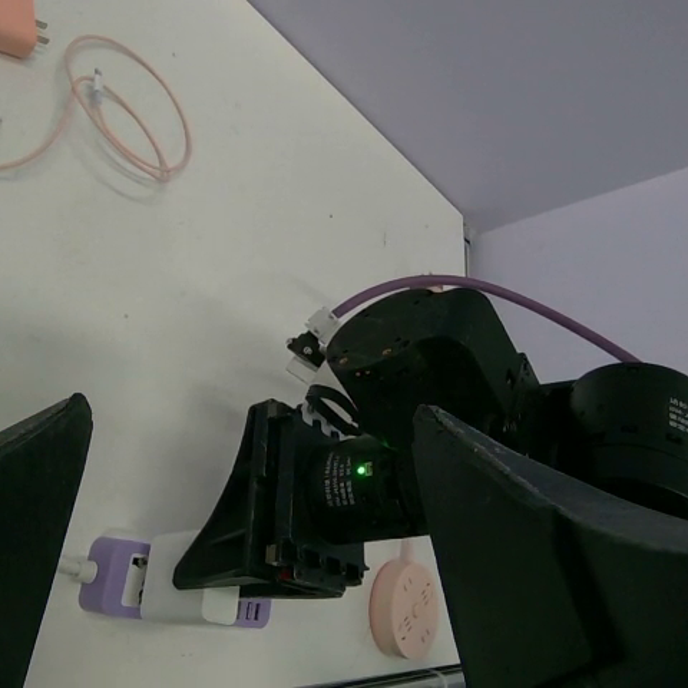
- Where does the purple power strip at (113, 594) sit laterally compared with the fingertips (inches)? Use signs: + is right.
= -3.9
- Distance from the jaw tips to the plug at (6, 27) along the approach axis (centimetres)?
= 33.0
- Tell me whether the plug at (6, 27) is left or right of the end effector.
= left
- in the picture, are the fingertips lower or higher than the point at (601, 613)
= higher
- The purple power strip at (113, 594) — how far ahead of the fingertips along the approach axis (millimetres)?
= 26
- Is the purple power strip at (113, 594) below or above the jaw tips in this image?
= below
